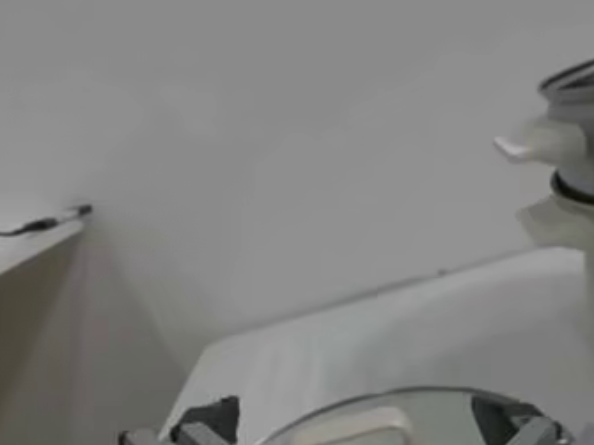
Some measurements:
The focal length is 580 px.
The surface at (414,398) appears at a camera distance of 47.6 cm.
As far as I can tell, the surface at (307,357) is 62.6 cm from the camera.
In this photo, of the surface at (27,288) and the surface at (591,11), the more distant one is the surface at (27,288).
The distance from the camera to the surface at (504,192) is 70.5 cm.
The camera depth at the surface at (484,158) is 69.9 cm.
Measured from the camera, the surface at (109,155) is 74.9 cm away.
The surface at (109,155) and the surface at (414,398) sit about 48.8 cm from each other.
